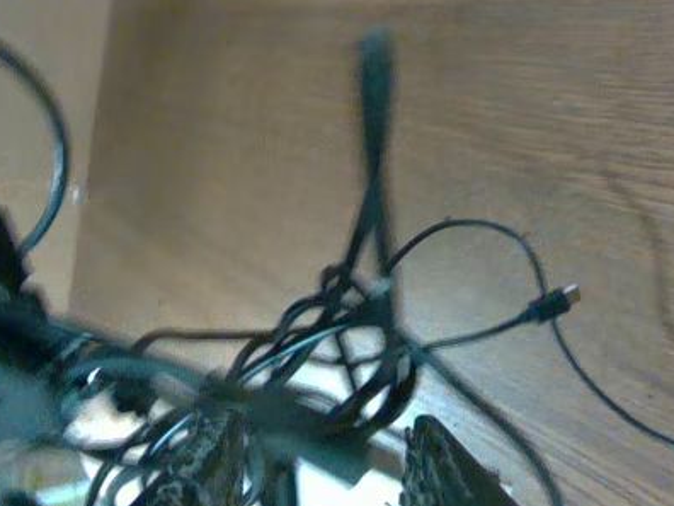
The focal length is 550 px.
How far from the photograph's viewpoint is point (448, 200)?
361 millimetres

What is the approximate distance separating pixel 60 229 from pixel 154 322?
11.88 inches

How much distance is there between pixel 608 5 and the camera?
28.9 centimetres

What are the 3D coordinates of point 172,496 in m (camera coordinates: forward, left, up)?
(0.064, 0.019, -0.028)

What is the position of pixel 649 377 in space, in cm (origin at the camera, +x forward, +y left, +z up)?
(27.4, -15.4, -6.1)

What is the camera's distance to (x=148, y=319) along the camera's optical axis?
0.671m

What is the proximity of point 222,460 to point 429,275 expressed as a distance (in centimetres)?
30.0

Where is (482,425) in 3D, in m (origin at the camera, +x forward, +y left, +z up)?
(0.340, -0.089, -0.105)

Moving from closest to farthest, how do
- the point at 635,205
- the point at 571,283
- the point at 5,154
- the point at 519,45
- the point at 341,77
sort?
the point at 635,205
the point at 571,283
the point at 519,45
the point at 341,77
the point at 5,154

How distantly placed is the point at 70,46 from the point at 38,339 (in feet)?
2.615

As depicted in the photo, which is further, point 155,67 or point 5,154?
point 5,154

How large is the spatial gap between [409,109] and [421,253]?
0.331 feet

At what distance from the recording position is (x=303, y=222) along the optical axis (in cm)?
46.5

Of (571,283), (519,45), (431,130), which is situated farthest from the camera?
(431,130)

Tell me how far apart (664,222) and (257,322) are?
0.343m

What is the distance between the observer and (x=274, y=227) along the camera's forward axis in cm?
49.4

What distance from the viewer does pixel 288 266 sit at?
0.479 metres

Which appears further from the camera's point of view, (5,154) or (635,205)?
(5,154)

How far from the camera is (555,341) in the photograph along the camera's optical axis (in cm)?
30.8

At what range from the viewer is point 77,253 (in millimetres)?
861

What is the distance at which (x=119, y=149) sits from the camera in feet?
2.458

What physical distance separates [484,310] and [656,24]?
0.178 metres

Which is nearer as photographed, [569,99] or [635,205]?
[635,205]
